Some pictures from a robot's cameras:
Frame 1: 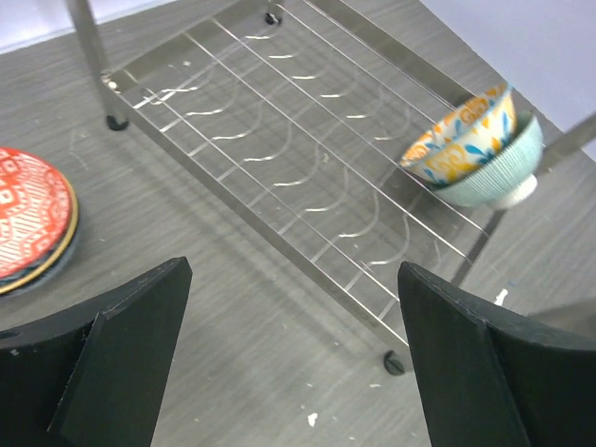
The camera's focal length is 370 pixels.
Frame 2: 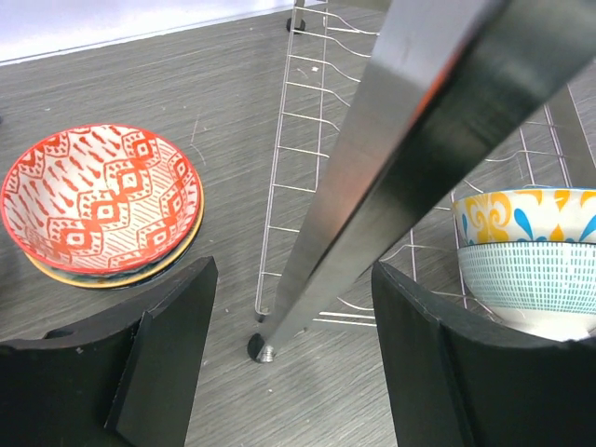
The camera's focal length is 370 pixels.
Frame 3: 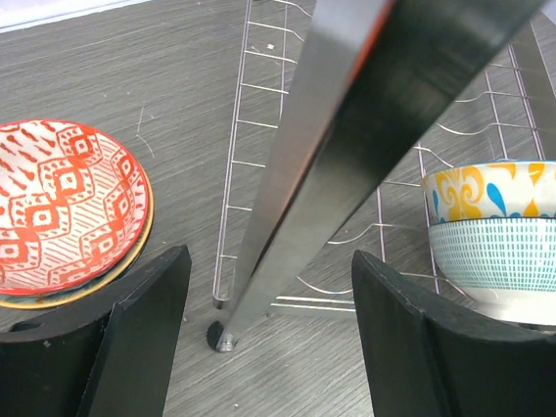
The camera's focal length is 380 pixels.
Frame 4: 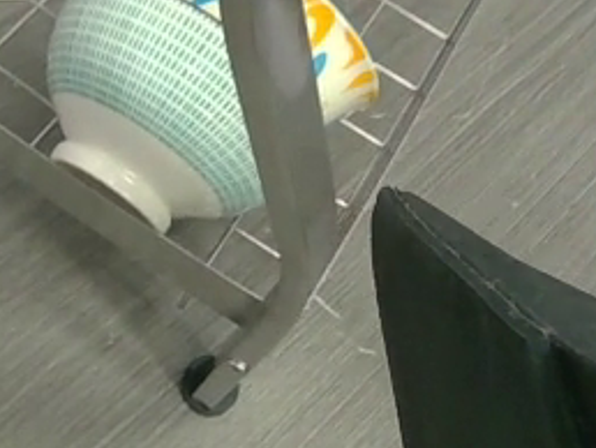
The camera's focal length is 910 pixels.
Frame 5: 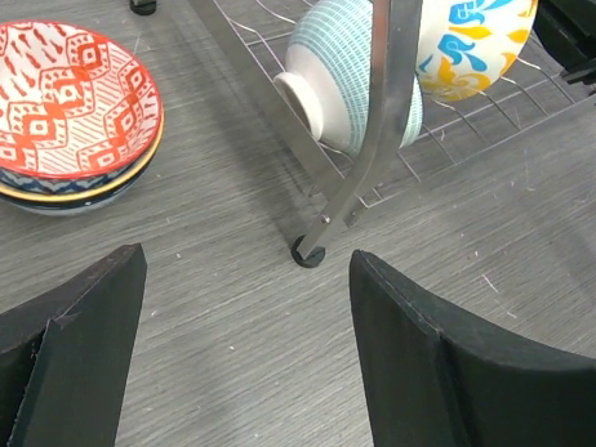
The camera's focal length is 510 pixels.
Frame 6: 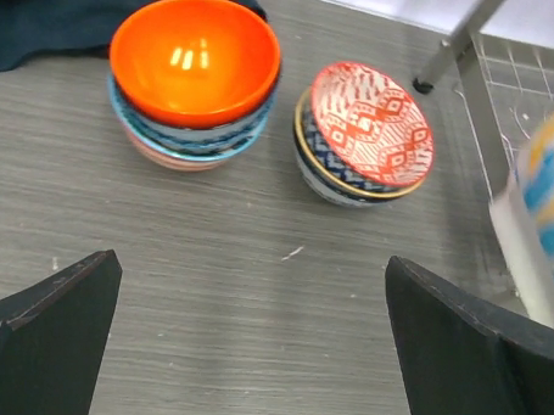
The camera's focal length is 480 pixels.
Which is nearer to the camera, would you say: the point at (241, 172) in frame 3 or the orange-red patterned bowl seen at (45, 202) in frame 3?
Pretty sure it's the orange-red patterned bowl seen at (45, 202) in frame 3.
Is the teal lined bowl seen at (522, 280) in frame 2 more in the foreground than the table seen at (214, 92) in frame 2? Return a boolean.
True
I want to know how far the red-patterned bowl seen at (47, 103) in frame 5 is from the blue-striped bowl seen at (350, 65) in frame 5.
Roughly 19.3 centimeters.
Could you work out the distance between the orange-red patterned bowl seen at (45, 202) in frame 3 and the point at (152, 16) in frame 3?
Somewhere around 24.7 centimeters.
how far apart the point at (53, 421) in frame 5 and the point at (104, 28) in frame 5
I'd say 39.2 centimeters.
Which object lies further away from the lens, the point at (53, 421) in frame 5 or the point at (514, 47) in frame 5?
The point at (514, 47) in frame 5, it's more distant.
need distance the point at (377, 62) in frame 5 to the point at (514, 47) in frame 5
Roughly 11.2 centimeters.
